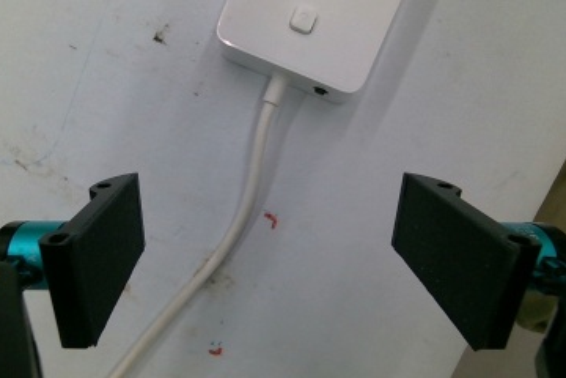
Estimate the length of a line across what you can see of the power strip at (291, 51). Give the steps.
True size: about 8.3 cm
Edges: (225, 51), (378, 51)
Apparent size = 378 - 225 = 153 px
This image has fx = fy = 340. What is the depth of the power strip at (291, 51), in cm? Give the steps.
Depth = focal length * true size / apparent size = 340 * 8.3 / 153 = 18.4 cm
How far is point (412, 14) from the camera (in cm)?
20.3
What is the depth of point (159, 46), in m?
0.217
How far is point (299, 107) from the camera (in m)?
0.212
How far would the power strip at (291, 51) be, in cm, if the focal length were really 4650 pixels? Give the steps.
Depth = focal length * true size / apparent size = 4650 * 8.3 / 153 = 252.3 cm
